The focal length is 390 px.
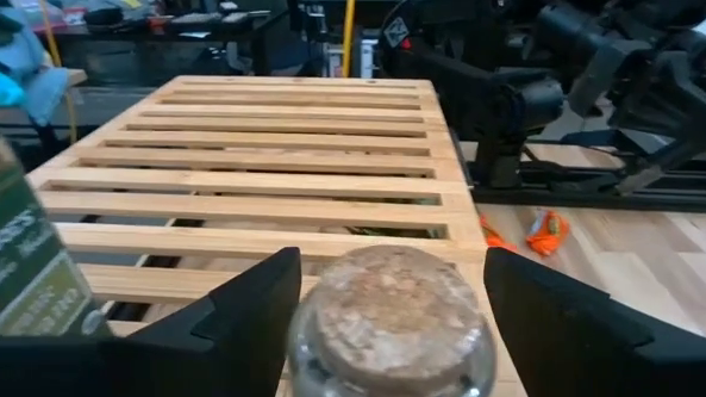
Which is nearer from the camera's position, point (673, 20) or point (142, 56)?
point (673, 20)

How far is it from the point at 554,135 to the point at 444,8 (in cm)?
24.9

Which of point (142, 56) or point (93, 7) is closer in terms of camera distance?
point (93, 7)

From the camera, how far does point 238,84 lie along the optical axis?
0.35 metres

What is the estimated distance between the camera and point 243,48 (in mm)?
2703

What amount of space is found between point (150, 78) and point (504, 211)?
353.4cm

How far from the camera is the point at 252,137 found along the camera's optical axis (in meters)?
0.26

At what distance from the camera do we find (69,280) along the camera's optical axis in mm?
91

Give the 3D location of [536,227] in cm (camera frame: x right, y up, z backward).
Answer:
(20.8, -3.3, -43.9)

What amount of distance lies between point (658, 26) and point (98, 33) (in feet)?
6.03

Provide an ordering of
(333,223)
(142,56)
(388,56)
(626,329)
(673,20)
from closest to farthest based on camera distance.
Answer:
(626,329) < (333,223) < (673,20) < (388,56) < (142,56)

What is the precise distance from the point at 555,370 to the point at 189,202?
17.3 centimetres

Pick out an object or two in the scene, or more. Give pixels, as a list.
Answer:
- cork-stoppered glass jar (387, 326)

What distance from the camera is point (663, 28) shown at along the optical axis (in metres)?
0.30

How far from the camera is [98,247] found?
0.16 meters

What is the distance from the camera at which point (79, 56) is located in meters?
3.13

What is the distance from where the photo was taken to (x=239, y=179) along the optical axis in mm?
212

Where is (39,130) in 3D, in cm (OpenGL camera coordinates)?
(-191.4, 41.5, -230.7)
